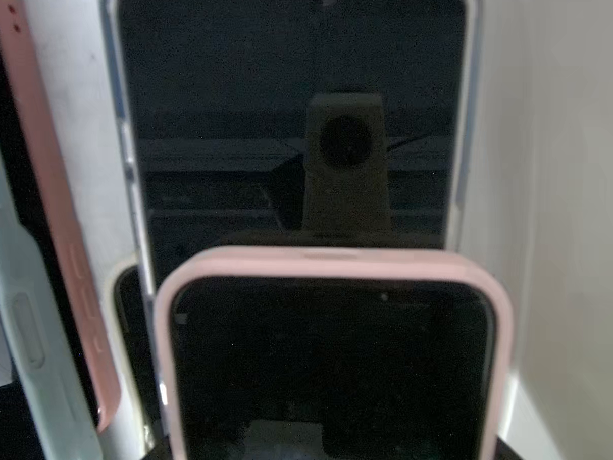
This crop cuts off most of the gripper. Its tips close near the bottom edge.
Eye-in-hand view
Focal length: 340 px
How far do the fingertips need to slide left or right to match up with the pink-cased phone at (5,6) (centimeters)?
For the pink-cased phone at (5,6): 9.1 cm to the left.

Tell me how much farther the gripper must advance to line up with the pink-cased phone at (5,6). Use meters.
About 0.048 m along the axis.

